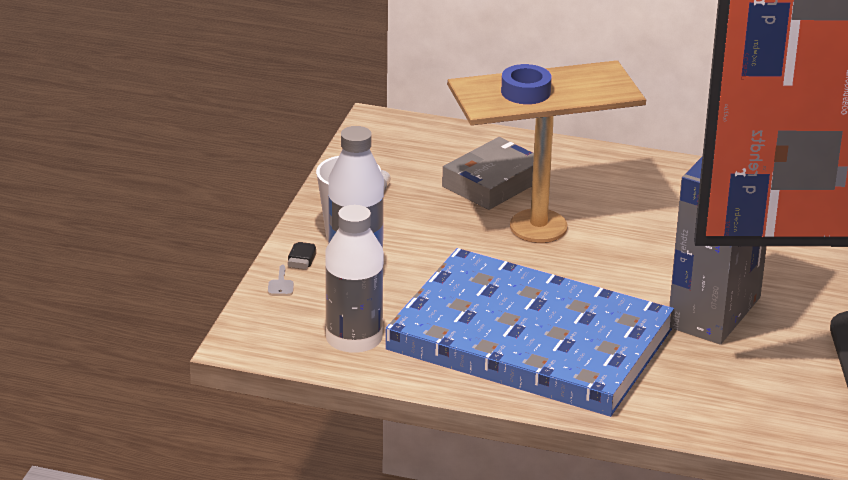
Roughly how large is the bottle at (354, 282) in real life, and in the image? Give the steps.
True size ≈ 14.7 cm
Edges: (354, 205), (354, 352)
Size in the image = 352 − 205 = 147 px
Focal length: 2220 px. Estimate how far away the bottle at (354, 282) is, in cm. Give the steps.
Depth = focal length × true size ÷ size in the image = 2220 × 14.7 ÷ 147 = 222.0 cm
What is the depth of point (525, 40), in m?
2.639
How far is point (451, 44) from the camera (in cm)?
266.9
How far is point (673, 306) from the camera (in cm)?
216.1
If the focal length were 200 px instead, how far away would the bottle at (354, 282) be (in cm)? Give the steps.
Depth = focal length × true size ÷ size in the image = 200 × 14.7 ÷ 147 = 20.0 cm
